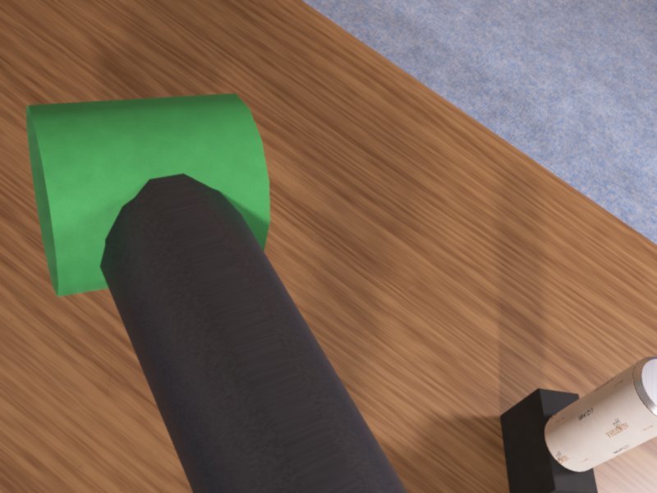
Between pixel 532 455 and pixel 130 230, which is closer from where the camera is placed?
pixel 130 230

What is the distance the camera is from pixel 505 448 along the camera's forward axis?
69.0cm

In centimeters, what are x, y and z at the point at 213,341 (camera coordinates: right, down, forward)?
(-4.0, 3.3, 23.9)

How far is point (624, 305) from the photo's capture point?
849 mm

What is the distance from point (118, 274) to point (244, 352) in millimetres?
69

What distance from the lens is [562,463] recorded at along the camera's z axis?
60.7 cm

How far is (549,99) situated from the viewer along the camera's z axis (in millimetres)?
2085

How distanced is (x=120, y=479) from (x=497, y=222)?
527 millimetres

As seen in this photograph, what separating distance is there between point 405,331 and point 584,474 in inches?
8.61

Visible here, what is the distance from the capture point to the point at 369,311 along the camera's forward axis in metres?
0.74

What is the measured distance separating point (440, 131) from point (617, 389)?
47.5 centimetres

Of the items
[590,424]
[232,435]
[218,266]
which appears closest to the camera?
[232,435]

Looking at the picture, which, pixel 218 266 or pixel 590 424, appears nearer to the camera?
pixel 218 266

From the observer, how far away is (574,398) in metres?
0.66

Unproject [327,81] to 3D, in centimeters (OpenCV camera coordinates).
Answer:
(-0.2, -21.6, 91.3)

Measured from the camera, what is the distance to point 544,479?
2.023 ft

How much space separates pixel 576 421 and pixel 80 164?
1.530 feet

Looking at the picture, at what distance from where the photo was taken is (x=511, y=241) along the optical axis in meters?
0.85

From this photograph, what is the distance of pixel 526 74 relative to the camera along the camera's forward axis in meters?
2.12

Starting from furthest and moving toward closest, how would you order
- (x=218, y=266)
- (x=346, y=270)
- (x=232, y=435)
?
(x=346, y=270) → (x=218, y=266) → (x=232, y=435)

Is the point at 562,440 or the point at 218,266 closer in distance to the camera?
the point at 218,266

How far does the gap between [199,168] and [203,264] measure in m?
0.05

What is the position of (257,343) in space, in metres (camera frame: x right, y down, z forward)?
(-0.024, 0.033, 0.239)
